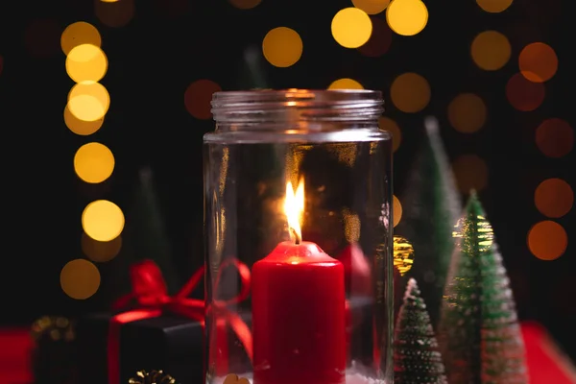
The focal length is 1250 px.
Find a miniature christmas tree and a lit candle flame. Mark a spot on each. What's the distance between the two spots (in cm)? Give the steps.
Miniature christmas tree: at (431, 217), depth ≈ 87.9 cm
Lit candle flame: at (295, 209), depth ≈ 76.4 cm
Difference in the image plane ≈ 9.7 cm
Depth difference = 87.9 - 76.4 = 11.5 cm
Total distance = √(difference in the image plane² + depth difference²) = √(9.7² + 11.5²) = 15.0 cm
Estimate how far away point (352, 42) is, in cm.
128.0
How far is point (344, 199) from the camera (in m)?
0.780
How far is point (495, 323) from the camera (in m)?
0.768
